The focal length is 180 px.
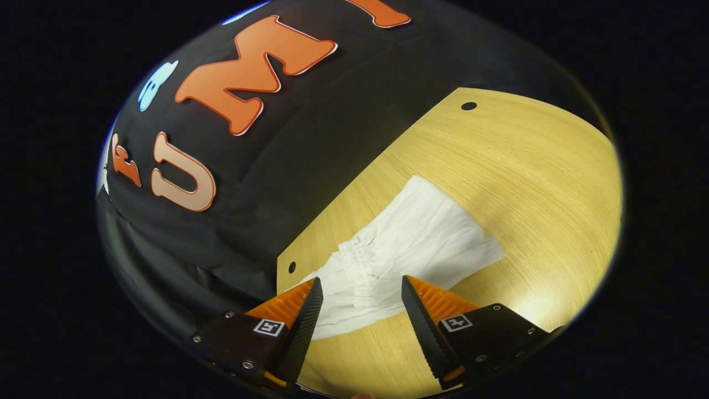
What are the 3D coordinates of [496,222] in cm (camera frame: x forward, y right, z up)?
(21.9, 22.7, -3.4)

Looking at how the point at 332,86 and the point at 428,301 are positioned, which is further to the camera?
the point at 332,86

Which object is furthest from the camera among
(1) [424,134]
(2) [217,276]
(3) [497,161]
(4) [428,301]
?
(2) [217,276]

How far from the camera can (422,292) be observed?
0.108 meters

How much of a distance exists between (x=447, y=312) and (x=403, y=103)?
57.3cm

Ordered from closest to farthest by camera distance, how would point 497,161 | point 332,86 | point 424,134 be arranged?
point 497,161
point 332,86
point 424,134

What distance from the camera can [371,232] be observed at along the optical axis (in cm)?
38.8

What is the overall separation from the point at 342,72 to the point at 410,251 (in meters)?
0.491

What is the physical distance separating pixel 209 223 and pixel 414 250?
77.0 cm

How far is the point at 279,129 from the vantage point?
395 mm

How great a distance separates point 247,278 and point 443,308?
38.38 inches

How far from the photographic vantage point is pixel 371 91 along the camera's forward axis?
0.396 metres

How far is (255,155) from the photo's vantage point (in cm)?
42.5

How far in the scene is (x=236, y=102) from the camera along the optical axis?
29.0cm

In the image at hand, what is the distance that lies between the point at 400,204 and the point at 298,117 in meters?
0.353

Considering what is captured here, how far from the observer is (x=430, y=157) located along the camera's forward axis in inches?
16.10

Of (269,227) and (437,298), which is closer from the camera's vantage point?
(437,298)

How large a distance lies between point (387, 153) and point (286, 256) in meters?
0.640

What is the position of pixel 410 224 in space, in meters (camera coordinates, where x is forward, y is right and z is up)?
(0.321, 0.103, -0.043)

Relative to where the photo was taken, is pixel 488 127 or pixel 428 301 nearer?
pixel 428 301

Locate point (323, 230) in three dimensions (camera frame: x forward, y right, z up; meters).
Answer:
(0.604, -0.114, -0.104)

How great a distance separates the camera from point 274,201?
566 millimetres

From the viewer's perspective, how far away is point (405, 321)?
23.0cm
